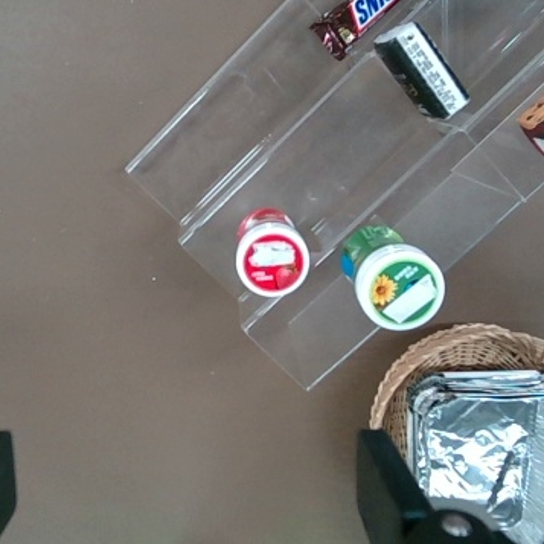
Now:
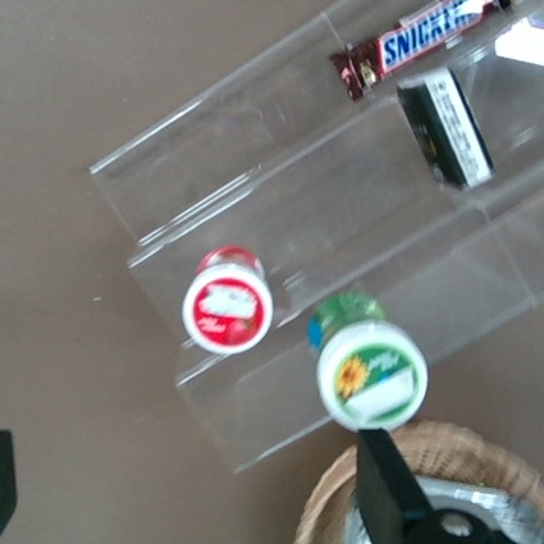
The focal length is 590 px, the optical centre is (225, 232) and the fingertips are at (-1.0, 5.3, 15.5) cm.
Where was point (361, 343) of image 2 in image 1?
[386, 263]
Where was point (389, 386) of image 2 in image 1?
[414, 290]
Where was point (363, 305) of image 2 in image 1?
[382, 232]
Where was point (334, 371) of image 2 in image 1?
[368, 289]
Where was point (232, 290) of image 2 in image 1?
[272, 244]
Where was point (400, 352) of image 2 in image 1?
[417, 263]
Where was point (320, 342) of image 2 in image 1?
[353, 270]
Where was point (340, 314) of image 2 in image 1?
[365, 244]
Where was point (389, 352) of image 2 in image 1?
[409, 265]
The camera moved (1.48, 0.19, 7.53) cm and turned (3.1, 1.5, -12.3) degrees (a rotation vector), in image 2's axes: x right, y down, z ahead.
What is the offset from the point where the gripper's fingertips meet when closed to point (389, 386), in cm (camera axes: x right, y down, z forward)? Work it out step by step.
Same point in image 1: (414, 290)
Lens distortion: small
With the camera's turn undone = (414, 290) rotated by (-3.1, -1.5, 12.3) degrees = (379, 359)
Shift in y = 359 − 386 = -27 px
Pixels from centre = 359 − 232 = 127 px
Depth = (focal length × move down − pixels from centre × move ahead) ÷ shift = (590 × 0.19 − 127 × 7.53) ÷ (-27) = (112.1 − 956.31) ÷ (-27) = -844.21 ÷ (-27) = 31.3 cm
Right of the camera = (x − centre x) × depth ÷ focal length = (389 − 225) × 31.3 ÷ 590 = 8.7 cm
Down from the camera = (y − centre y) × depth ÷ focal length = (386 − 232) × 31.3 ÷ 590 = 8.2 cm
From the fingertips = (right, down, depth) − fingertips = (8.7, 8.2, 31.3) − (-1.0, 5.3, 15.5) = (9.7, 2.9, 15.8) cm
Between the fingers? no
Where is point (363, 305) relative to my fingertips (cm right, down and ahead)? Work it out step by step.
Same point in image 1: (382, 232)
Lens distortion: small
With the camera's turn undone = (382, 232) rotated by (-3.1, -1.5, 12.3) degrees = (359, 295)
Shift in y = 295 − 305 = -10 px
Pixels from centre = 295 − 232 = 63 px
Depth = (focal length × move down − pixels from centre × move ahead) ÷ shift = (590 × 0.19 − 63 × 7.53) ÷ (-10) = (112.1 − 474.39) ÷ (-10) = -362.29 ÷ (-10) = 36.2 cm
Right of the camera = (x − centre x) × depth ÷ focal length = (363 − 225) × 36.2 ÷ 590 = 8.5 cm
Down from the camera = (y − centre y) × depth ÷ focal length = (305 − 232) × 36.2 ÷ 590 = 4.5 cm
From the fingertips = (right, down, depth) − fingertips = (8.5, 4.5, 36.2) − (-1.0, 5.3, 15.5) = (9.5, -0.8, 20.7) cm
Between the fingers? no
